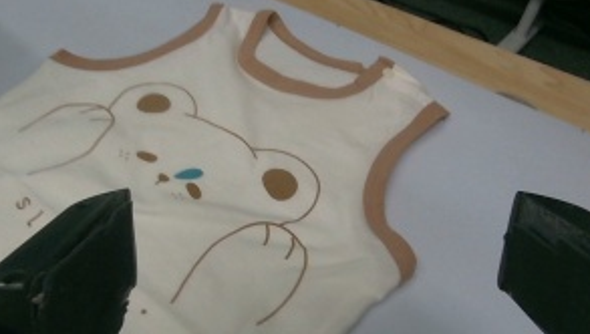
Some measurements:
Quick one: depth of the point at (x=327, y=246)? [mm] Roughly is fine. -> 228
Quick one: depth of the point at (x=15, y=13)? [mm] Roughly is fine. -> 372
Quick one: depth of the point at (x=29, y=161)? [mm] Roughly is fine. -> 255
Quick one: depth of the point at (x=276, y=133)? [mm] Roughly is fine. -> 284
